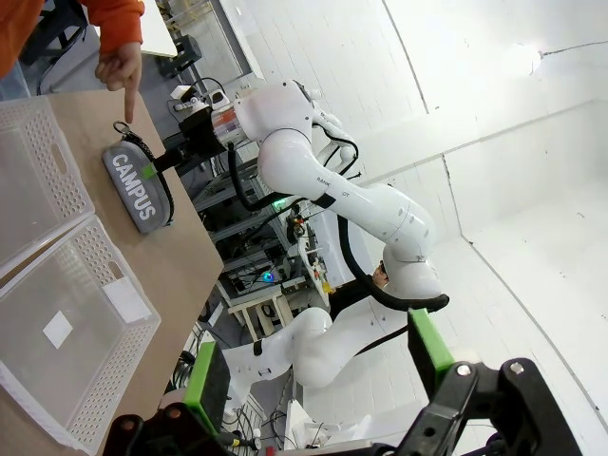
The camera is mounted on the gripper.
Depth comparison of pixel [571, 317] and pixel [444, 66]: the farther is pixel [444, 66].
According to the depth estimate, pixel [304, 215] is 9.8 ft from the camera.
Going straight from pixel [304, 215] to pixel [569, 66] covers 12.8 ft.
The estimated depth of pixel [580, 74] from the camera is 10.1 ft.
